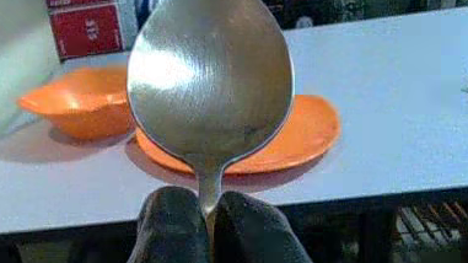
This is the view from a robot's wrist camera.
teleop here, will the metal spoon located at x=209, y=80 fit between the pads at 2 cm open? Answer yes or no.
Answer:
No.
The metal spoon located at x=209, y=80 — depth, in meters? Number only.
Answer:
0.126
